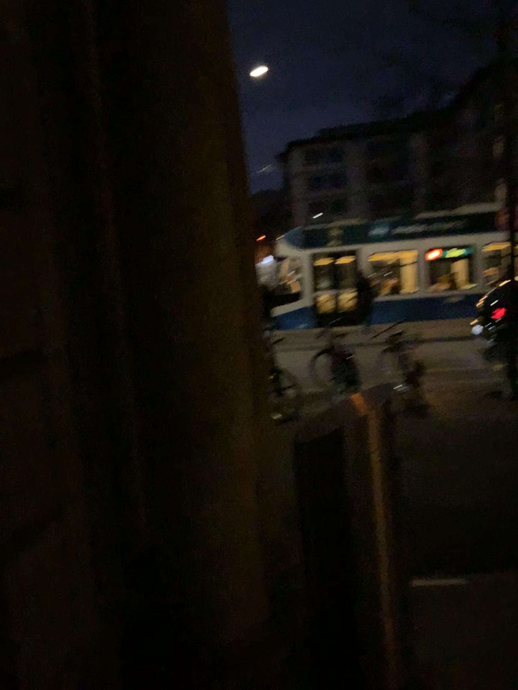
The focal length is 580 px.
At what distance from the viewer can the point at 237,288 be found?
200 centimetres

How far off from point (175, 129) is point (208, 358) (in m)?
0.73

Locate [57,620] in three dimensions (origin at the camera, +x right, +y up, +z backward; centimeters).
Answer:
(-65, -92, -188)

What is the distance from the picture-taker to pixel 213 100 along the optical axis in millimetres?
1896

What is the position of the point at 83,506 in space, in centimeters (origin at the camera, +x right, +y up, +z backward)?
(-64, -62, -211)

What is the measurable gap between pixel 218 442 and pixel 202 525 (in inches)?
11.3

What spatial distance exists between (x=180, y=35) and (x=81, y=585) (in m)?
1.89

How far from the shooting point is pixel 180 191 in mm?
1822

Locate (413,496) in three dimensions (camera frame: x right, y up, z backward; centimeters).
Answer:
(112, -114, -415)

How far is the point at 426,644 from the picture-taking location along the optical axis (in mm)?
2213

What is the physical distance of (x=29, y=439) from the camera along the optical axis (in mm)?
1798

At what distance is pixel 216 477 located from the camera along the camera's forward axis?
1.92m

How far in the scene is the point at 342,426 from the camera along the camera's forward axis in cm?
192

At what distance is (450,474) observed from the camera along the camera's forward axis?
4.61 meters

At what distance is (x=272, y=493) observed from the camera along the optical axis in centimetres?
267
